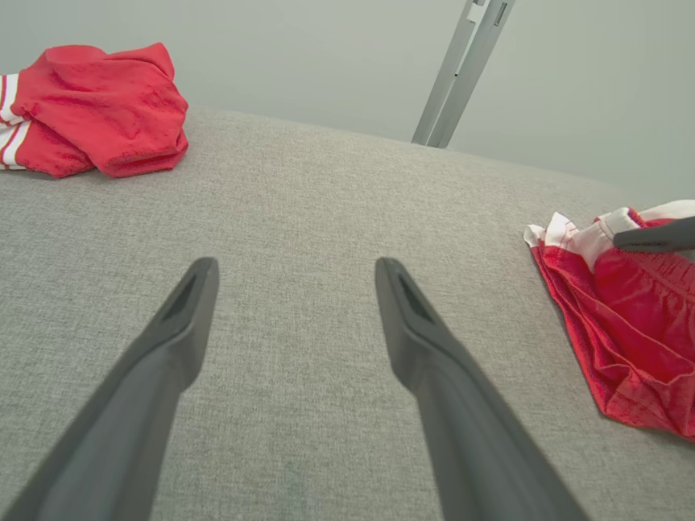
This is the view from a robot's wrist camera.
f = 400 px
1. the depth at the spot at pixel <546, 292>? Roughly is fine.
The camera is 28 cm from the spot at pixel <546, 292>.
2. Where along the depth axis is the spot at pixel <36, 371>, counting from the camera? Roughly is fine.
About 15 cm from the camera.
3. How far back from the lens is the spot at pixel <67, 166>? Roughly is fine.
About 23 cm.
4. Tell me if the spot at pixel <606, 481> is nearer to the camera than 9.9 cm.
nope
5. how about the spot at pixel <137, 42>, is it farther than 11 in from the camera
yep
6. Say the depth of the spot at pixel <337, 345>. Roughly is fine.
The camera is 20 cm from the spot at pixel <337, 345>.
